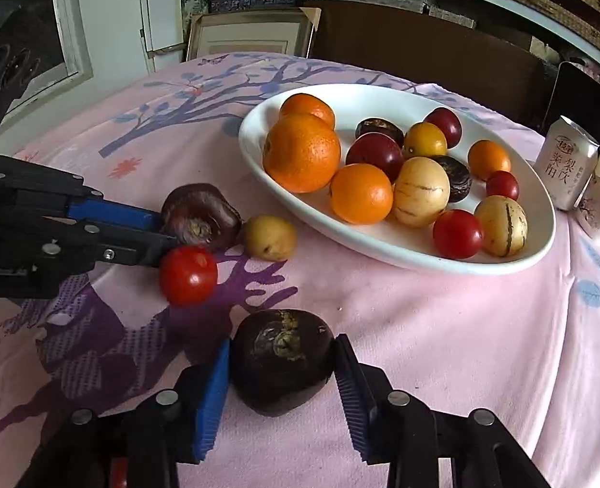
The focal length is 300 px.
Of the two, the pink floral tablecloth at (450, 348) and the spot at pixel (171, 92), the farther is the spot at pixel (171, 92).
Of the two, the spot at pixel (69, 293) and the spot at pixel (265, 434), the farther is the spot at pixel (69, 293).
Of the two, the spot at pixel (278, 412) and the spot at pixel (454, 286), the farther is the spot at pixel (454, 286).
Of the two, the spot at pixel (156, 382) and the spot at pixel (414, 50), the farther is the spot at pixel (414, 50).
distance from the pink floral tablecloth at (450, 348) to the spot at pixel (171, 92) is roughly 44.8 centimetres
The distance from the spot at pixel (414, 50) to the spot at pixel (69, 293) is 110.1 centimetres.
